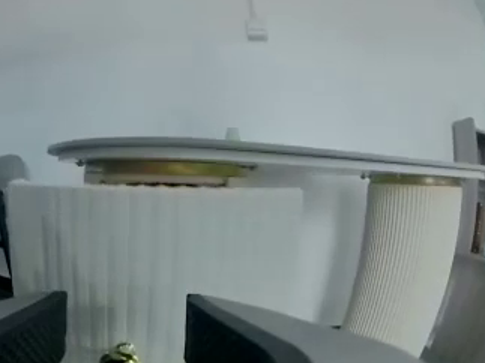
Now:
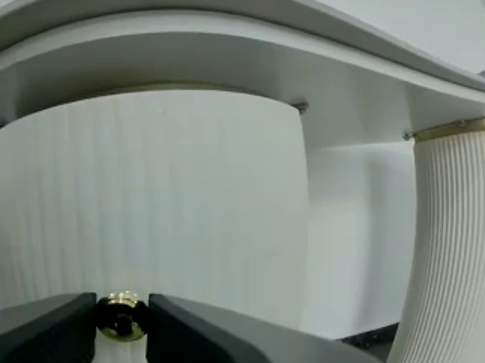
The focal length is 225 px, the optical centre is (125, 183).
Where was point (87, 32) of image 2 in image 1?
[148, 149]
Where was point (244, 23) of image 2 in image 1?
[211, 149]
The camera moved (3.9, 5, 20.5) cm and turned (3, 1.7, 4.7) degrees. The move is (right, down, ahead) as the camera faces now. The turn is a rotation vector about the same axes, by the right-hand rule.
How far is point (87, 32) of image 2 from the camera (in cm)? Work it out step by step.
Match in image 1: (148, 149)
Lens distortion: too large to triangulate
Depth by eye ≈ 11.0 cm
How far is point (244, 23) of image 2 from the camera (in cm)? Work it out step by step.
Match in image 1: (211, 149)
Lens distortion: too large to triangulate
Depth by eye ≈ 10.3 cm
